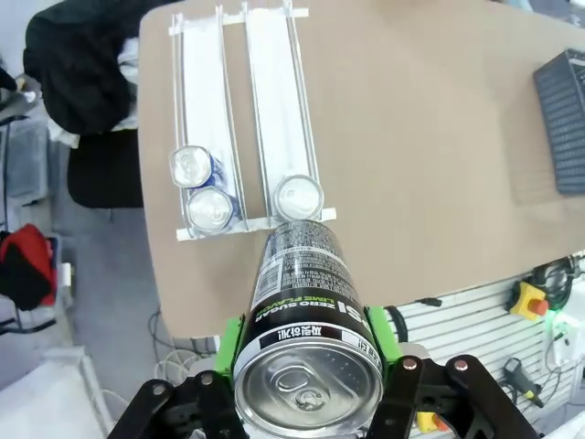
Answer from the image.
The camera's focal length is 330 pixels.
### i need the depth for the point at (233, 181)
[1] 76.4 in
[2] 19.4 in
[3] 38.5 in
2

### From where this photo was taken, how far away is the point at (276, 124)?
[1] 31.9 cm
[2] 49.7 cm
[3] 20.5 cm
2

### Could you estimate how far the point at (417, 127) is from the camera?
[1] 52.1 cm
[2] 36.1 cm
1

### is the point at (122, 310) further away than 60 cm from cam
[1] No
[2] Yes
2

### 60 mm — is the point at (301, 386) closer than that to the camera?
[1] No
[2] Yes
1

